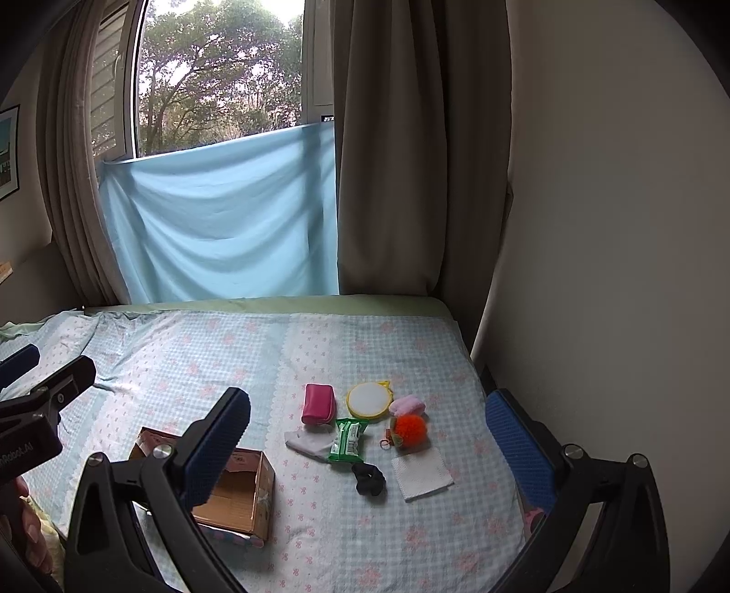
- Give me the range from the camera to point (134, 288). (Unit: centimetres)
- Approximately 117.2 centimetres
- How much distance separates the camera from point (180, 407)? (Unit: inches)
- Approximately 24.1 inches
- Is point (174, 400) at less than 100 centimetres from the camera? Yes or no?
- Yes
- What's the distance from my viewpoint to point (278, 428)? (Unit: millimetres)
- Approximately 600 millimetres
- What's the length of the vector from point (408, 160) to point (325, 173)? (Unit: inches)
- Approximately 15.4 inches
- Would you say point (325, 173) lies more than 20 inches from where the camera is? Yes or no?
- Yes
